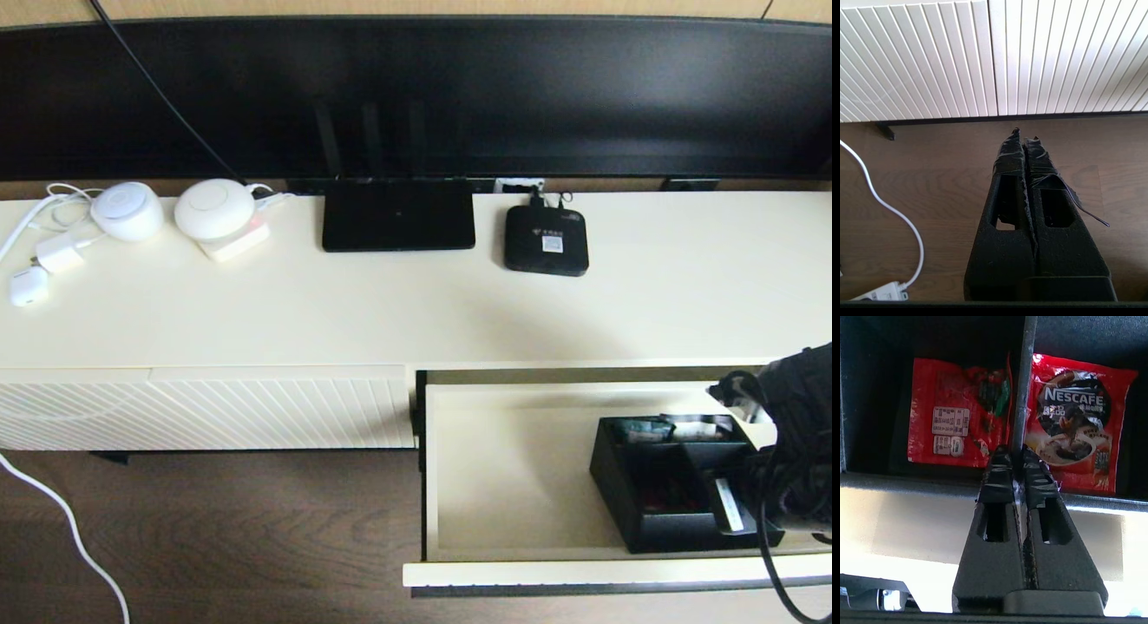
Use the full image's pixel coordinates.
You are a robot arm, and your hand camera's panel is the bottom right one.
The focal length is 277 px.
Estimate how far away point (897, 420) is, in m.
0.172
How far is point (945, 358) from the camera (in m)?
0.164
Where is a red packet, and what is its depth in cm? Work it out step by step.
Position in the image: (953, 414)
Endpoints: (955, 465), (963, 369)
Size in pixels = sqrt((963 - 955)^2 + (465 - 369)^2) = 96 px
Physical size: about 5.8 cm
Depth = focal length * physical size / size in pixels = 277 * 5.8 / 96 = 16.7 cm
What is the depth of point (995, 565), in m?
0.068
